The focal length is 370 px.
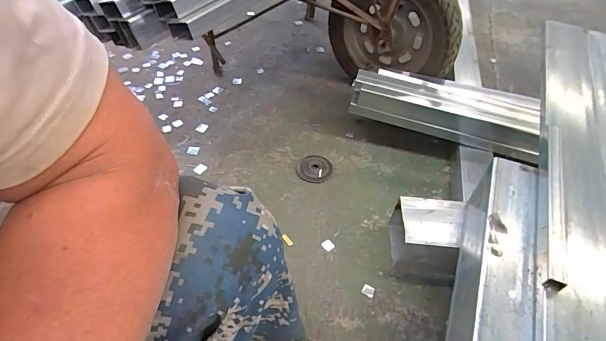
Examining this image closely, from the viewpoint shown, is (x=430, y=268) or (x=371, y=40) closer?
(x=430, y=268)

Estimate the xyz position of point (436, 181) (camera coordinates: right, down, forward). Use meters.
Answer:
(0.331, 0.027, 0.903)

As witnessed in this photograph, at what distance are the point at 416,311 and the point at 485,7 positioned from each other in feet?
4.46

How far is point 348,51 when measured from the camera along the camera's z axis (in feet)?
3.55

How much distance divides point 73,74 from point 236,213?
0.456 ft

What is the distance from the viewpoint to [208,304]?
24.9 cm

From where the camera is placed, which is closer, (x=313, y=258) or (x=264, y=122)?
(x=313, y=258)

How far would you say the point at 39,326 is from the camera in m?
0.17

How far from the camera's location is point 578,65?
0.67 m

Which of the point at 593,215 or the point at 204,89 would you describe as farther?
the point at 204,89

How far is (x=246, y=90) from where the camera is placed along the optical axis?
1.15m

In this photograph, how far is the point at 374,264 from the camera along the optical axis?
2.502ft

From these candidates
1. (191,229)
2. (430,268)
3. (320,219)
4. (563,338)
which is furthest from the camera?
(320,219)

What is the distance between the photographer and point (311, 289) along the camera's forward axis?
2.399 feet

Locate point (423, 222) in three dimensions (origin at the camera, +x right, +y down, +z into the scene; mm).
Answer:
(208, 90, 631)

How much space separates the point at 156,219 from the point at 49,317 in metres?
0.07

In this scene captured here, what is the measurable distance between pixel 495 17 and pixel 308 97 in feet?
3.00

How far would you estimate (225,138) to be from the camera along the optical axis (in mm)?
1025

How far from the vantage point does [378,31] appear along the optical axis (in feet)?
3.19

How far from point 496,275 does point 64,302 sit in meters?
0.44

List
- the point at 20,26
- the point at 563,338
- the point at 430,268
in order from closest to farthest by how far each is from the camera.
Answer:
the point at 20,26
the point at 563,338
the point at 430,268

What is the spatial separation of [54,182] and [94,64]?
0.217 feet

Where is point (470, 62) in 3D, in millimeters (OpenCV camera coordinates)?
(524, -339, 1148)
